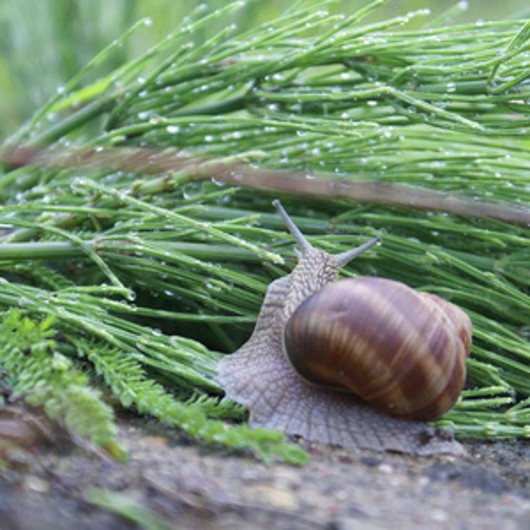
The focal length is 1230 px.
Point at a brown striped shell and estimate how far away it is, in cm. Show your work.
Pixel: (382, 345)
Edges: (288, 320), (463, 368)
Apparent span = √((463 − 288)² + (368 − 320)²) = 181 px
Actual span ≈ 3.9 cm
Distance from the camera = focal length × actual span / apparent span = 1230 × 3.9 / 181 = 26.5 cm
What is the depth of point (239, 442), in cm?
24.4
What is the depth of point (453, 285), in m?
0.305
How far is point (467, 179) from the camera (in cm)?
31.3
